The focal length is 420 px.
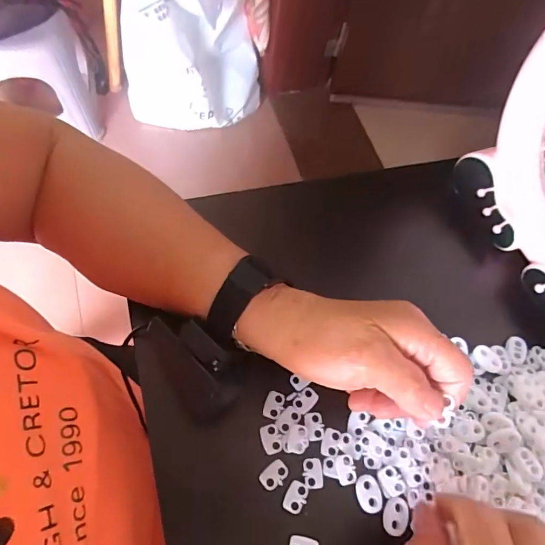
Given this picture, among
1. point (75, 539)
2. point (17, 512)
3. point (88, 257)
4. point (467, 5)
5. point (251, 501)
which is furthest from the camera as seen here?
point (467, 5)

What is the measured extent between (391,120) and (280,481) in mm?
1591

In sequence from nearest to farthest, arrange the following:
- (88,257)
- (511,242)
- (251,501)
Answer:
(251,501) < (88,257) < (511,242)

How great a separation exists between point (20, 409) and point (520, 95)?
15.74 inches

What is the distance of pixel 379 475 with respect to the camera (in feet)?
0.917

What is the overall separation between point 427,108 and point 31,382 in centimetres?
163.4

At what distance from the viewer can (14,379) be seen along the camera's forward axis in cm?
21.4

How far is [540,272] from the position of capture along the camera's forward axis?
1.127ft

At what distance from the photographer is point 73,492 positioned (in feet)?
0.723

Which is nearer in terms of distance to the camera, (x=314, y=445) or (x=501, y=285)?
(x=314, y=445)

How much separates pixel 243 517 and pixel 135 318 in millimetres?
151

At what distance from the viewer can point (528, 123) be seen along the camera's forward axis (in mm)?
338

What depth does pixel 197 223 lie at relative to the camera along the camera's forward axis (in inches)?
11.35

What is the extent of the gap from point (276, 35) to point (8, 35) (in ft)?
2.435

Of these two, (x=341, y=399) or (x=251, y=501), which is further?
(x=341, y=399)

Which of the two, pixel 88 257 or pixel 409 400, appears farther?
pixel 88 257

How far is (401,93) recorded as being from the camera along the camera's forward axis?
4.987 feet

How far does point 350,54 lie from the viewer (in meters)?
1.435

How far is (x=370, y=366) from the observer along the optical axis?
8.37 inches

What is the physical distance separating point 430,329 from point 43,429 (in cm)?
21.4

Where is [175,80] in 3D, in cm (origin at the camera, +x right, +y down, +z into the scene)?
(-28.8, -56.9, 126.6)

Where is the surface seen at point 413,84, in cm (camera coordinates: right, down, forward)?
(48.5, -64.4, 149.4)

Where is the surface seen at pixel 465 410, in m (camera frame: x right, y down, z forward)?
(0.139, 0.100, 0.306)
